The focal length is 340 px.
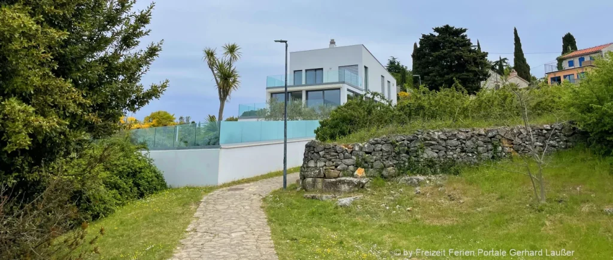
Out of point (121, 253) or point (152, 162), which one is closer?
point (121, 253)

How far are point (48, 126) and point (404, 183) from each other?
29.3 ft

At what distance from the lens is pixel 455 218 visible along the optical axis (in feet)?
24.6

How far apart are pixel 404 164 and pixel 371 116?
338cm

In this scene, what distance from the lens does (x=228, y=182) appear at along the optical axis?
14.1 metres

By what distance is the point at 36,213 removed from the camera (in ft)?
12.1

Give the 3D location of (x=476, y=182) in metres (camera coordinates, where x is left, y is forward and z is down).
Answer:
(-4.71, 9.36, 1.46)

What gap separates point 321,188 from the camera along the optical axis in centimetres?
1134

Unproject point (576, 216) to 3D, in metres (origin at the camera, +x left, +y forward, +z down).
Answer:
(-5.35, 6.71, 1.71)

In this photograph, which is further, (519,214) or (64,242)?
(519,214)

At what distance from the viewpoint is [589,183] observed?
8.10m

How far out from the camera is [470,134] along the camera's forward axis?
36.2 feet

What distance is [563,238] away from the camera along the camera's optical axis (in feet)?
19.6

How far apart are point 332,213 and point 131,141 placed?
1172cm

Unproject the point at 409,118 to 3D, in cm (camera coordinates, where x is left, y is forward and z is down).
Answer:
(-413, 1359, -46)

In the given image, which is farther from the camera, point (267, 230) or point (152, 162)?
point (152, 162)

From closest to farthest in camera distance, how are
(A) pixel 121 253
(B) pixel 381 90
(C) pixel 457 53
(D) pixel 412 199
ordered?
(A) pixel 121 253
(D) pixel 412 199
(C) pixel 457 53
(B) pixel 381 90

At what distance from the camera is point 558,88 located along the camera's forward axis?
13.0 meters

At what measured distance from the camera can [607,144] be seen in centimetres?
940

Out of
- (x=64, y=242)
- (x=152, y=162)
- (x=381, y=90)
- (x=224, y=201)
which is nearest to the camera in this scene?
(x=64, y=242)

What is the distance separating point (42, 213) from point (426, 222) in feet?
22.4

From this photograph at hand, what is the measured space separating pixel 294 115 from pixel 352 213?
54.3 ft

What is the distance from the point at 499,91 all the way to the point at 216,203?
11.4m
